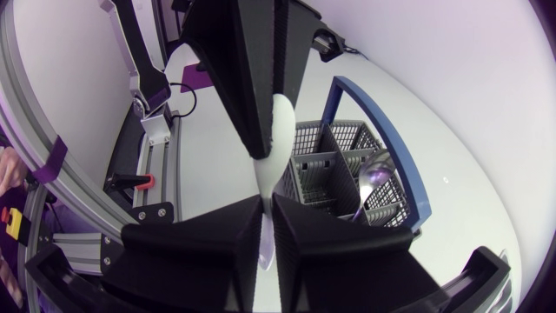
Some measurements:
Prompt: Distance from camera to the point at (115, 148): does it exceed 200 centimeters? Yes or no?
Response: No.

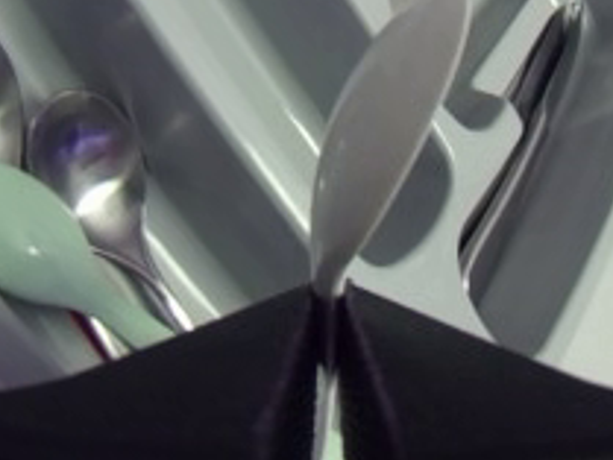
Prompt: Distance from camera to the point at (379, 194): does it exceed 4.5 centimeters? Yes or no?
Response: Yes.

